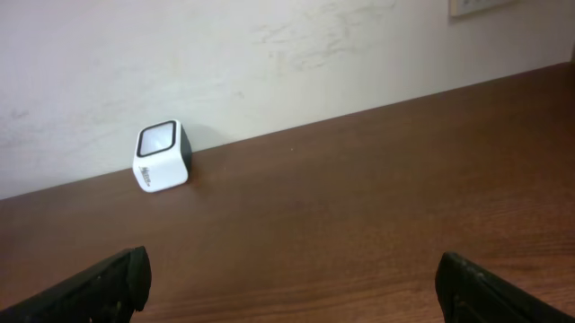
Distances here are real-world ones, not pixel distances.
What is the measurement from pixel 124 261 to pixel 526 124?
1.744 feet

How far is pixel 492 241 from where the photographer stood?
27.4 cm

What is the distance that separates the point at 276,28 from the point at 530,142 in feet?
1.396

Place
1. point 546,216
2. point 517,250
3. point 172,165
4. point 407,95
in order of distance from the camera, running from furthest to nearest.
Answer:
point 407,95, point 172,165, point 546,216, point 517,250

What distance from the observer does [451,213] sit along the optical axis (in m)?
0.316

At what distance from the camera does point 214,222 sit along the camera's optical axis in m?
0.408

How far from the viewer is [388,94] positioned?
1.913ft

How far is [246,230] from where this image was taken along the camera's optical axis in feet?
1.238

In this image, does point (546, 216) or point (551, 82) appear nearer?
point (546, 216)

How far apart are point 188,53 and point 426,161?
0.449 m

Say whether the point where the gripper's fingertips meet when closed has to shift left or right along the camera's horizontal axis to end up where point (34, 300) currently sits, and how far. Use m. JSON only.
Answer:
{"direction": "left", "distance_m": 0.054}

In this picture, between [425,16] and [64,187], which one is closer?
[425,16]

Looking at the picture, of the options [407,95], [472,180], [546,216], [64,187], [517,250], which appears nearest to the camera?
[517,250]

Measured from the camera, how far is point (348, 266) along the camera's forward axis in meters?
0.292

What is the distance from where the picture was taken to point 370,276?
10.81 inches

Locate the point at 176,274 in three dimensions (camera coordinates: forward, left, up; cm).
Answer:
(34.0, 12.7, -13.3)

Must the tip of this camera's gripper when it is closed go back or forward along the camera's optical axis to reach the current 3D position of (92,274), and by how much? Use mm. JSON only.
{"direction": "back", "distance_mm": 21}

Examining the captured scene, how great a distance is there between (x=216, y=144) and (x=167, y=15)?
262 millimetres

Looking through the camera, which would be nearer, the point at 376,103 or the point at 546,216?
the point at 546,216

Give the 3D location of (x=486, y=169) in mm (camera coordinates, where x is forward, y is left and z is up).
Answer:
(363, -253, -11)

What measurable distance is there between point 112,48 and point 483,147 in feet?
2.095

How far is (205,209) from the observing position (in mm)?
440

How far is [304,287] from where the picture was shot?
0.927 feet

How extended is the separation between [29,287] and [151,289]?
197 mm

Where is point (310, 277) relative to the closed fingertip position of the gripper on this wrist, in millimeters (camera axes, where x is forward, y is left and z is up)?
(196, -26, -83)

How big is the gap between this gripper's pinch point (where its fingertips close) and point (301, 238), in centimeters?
25.3

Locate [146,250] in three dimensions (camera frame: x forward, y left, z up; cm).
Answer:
(38.9, 18.5, -12.1)
